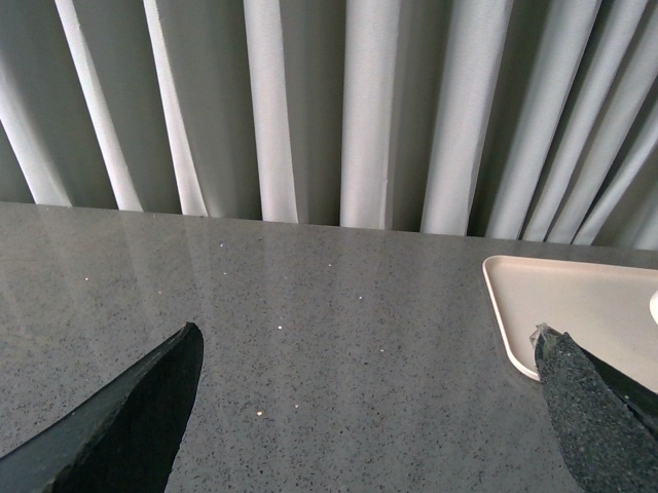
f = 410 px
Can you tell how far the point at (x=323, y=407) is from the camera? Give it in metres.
0.370 m
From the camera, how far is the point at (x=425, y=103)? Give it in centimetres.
57.8 cm
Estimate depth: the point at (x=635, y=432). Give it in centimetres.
7.0 cm
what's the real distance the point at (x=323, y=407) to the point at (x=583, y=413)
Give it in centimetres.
31.2 cm
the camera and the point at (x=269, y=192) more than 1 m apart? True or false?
false
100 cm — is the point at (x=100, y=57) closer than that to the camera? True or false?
true
